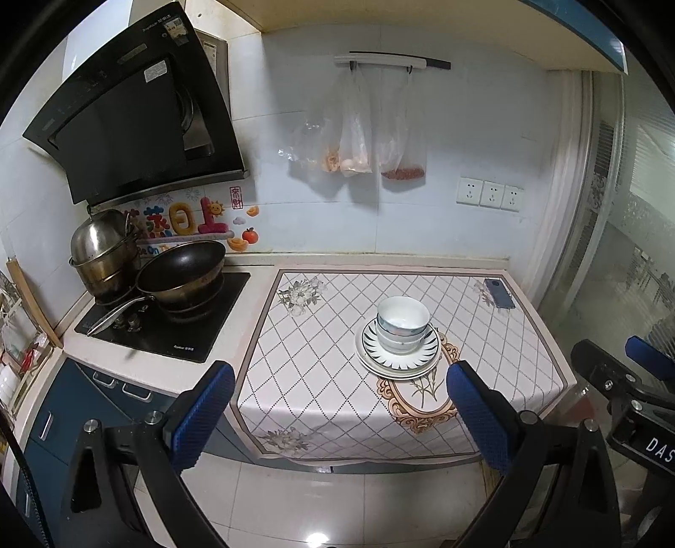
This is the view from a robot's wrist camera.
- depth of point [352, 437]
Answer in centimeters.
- 49.9 cm.
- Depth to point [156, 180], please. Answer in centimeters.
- 68.3 cm.
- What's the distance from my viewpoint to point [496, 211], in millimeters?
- 772 mm.
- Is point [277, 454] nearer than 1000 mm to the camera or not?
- Yes.
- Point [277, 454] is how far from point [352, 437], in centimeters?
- 26.9 cm.
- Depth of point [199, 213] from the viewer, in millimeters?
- 846 mm.
